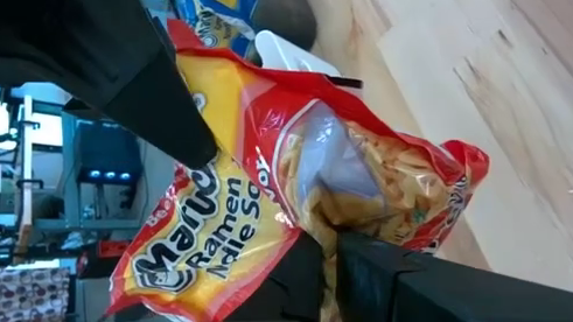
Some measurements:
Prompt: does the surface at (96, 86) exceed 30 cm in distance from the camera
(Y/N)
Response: N

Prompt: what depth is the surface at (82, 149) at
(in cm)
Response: Depth: 286.4 cm.

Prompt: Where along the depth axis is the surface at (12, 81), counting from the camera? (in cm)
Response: It's about 12.7 cm away.

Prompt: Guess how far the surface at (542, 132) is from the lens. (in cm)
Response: It's about 22.9 cm away.

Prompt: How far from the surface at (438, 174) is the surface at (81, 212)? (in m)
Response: Looks like 3.079 m.

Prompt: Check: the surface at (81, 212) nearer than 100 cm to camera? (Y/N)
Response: N

